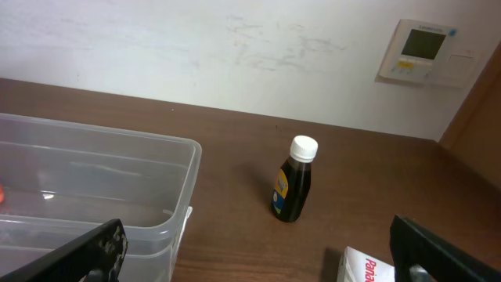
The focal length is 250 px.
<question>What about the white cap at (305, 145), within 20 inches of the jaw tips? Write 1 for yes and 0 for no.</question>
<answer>1</answer>
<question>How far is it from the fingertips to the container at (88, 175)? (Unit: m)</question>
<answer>0.276 metres</answer>
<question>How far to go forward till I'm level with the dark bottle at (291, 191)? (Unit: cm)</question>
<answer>18.7 centimetres</answer>
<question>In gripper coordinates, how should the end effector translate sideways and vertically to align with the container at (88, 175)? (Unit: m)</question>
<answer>left: 0.190 metres, down: 0.089 metres</answer>
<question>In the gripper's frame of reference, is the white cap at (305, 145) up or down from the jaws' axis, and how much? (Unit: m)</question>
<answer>down: 0.057 metres</answer>
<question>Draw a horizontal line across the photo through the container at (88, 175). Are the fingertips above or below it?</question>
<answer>below</answer>
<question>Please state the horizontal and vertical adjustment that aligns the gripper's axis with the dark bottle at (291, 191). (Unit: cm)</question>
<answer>right: 5.2 centimetres, down: 11.6 centimetres</answer>
